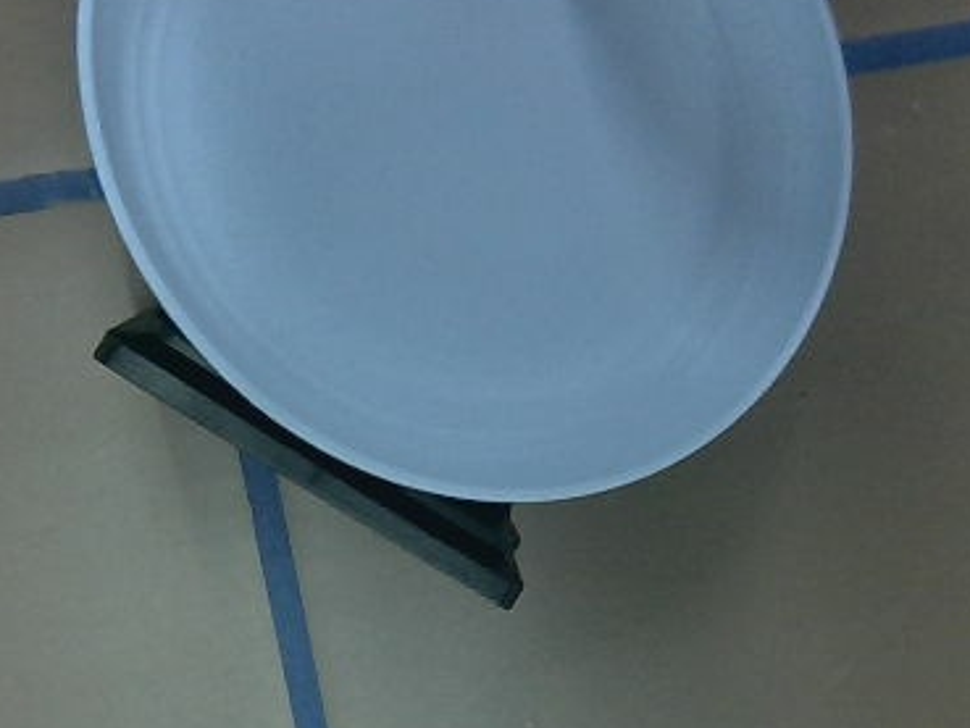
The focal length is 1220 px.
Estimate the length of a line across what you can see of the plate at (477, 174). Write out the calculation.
Physical size: about 18.1 cm
Edges: (109, 199), (845, 199)
Size in the image = 845 - 109 = 736 px
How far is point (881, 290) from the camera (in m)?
0.373
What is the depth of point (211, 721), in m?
0.384
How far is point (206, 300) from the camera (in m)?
0.310
